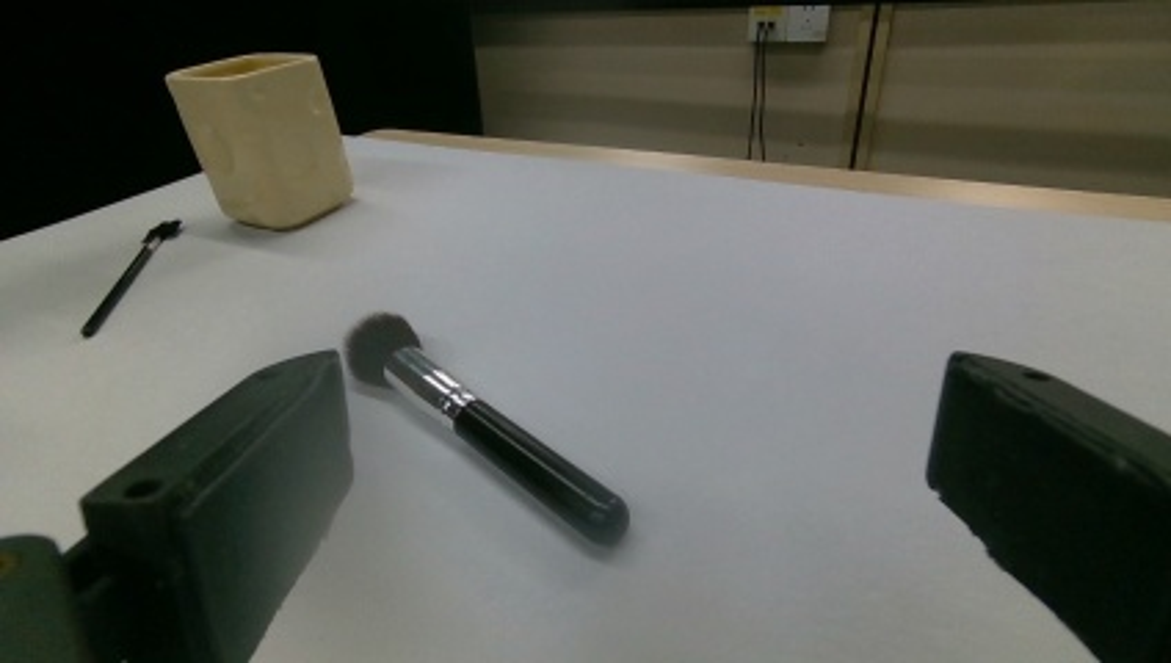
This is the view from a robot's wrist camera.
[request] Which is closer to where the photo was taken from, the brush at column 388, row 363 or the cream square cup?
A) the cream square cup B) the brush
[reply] B
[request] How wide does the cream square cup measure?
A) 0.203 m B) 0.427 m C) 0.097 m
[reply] C
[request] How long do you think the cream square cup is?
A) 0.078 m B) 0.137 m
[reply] B
